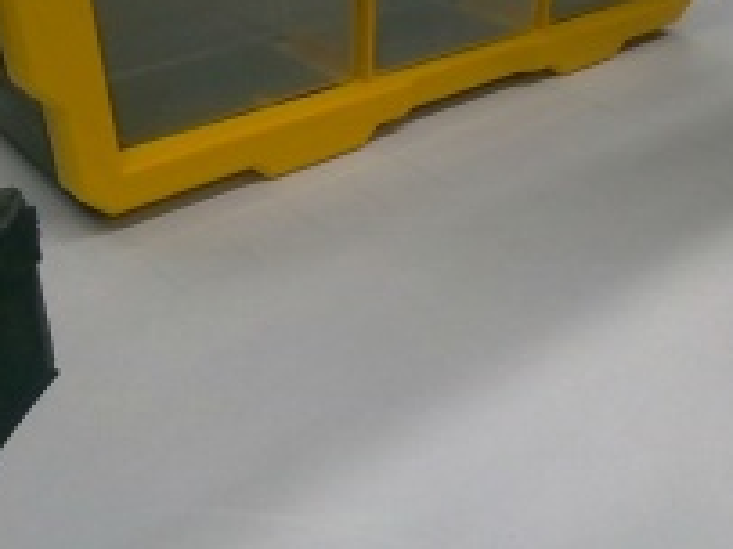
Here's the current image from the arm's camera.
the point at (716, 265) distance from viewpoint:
11.1 in
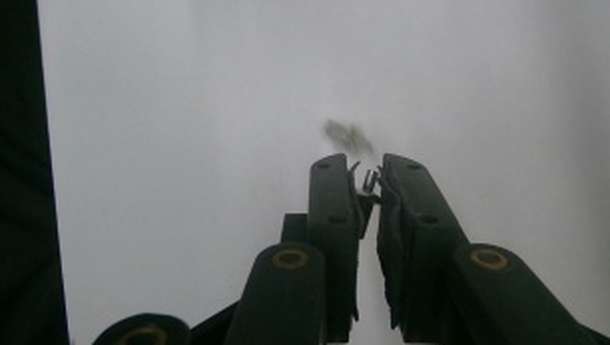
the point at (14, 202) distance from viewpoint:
8.6 in
